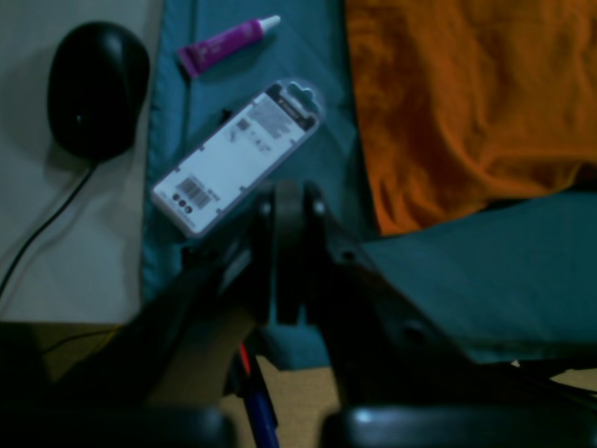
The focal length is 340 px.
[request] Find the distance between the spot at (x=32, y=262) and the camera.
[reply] The camera is 241 millimeters from the spot at (x=32, y=262).
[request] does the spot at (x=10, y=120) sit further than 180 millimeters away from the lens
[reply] yes
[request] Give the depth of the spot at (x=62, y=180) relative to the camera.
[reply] It's roughly 250 millimeters from the lens.
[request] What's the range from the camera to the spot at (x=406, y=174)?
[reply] It's roughly 270 millimeters from the lens.
